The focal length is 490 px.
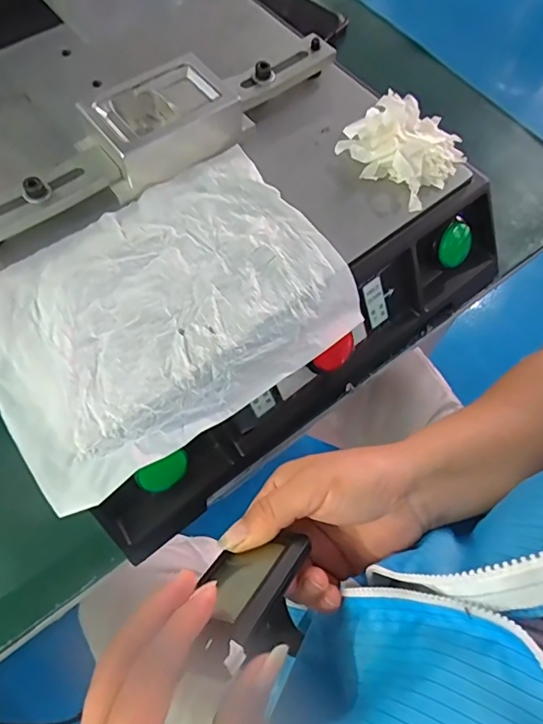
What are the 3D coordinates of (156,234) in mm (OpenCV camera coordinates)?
(-81, -89, 355)

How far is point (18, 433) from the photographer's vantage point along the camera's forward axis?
0.986 ft

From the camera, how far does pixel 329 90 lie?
1.395 feet

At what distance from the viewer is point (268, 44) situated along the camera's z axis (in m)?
0.454

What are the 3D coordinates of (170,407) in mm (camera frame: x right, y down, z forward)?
(-62, 28, 307)

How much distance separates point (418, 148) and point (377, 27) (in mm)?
312

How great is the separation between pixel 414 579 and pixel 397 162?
0.283 metres

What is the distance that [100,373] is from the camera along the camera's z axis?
1.023 feet

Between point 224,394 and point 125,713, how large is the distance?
0.566ft

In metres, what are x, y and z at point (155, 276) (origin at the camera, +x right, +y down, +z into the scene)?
(-0.079, -0.058, 0.345)

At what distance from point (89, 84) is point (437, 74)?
14.68 inches

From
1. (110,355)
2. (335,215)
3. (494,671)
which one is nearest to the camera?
(494,671)

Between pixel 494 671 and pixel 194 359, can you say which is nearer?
pixel 494 671

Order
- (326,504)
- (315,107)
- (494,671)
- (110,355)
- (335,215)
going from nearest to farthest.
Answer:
(494,671), (326,504), (110,355), (335,215), (315,107)

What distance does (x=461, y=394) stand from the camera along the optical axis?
109.1cm

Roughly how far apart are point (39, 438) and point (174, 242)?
15.9 centimetres

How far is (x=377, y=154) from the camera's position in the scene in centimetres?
37.7

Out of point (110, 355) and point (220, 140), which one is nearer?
point (110, 355)

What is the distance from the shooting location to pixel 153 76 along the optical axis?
14.79 inches

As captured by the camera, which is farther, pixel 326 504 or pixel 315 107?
pixel 315 107

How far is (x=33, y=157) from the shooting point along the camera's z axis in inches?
15.30

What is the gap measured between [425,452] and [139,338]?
0.193 meters

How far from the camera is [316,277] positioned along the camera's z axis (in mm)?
345
